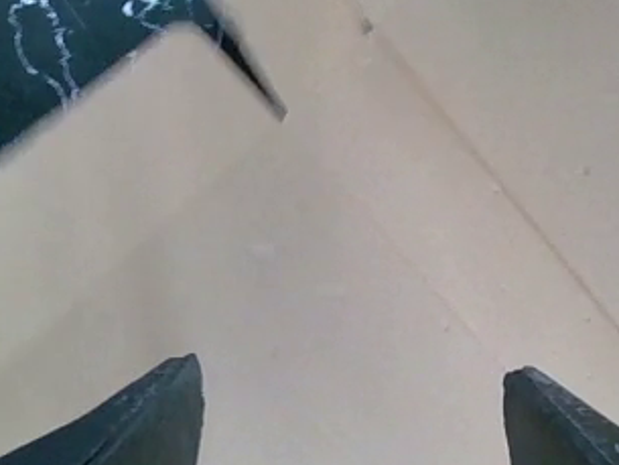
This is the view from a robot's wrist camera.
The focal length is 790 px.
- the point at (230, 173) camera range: 34 centimetres
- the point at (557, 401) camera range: 12 centimetres
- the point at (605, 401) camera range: 37 centimetres
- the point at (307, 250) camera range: 34 centimetres
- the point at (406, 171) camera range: 36 centimetres
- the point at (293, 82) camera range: 35 centimetres
